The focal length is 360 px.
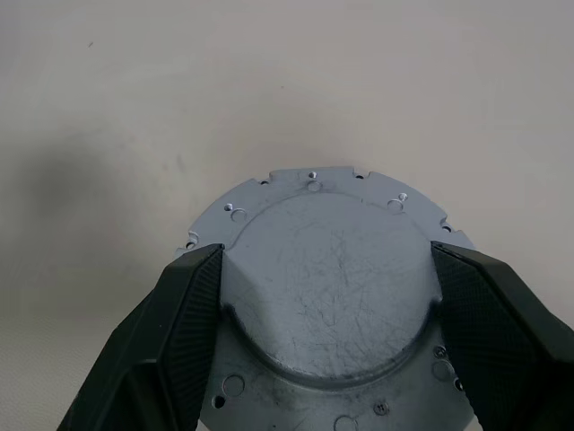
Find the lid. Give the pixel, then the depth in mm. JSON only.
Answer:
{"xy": [333, 224], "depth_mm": 100}

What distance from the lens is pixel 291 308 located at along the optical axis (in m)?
0.086

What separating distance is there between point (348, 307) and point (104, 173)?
130mm

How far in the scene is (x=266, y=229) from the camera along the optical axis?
0.099 meters

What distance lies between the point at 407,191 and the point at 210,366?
0.249 feet

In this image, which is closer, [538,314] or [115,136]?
[538,314]

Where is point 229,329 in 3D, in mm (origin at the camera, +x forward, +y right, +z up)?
(87, -14, -28)

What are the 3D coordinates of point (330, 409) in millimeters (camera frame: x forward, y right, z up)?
(76, 10, -42)

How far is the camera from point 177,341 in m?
0.061

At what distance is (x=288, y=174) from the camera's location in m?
0.114

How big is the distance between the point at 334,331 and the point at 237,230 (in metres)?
0.039

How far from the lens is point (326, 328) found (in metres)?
0.083

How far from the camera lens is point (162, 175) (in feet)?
0.529

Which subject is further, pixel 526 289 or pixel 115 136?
pixel 115 136

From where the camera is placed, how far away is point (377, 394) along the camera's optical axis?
77 mm

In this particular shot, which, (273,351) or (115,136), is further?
(115,136)

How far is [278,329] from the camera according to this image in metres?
0.083
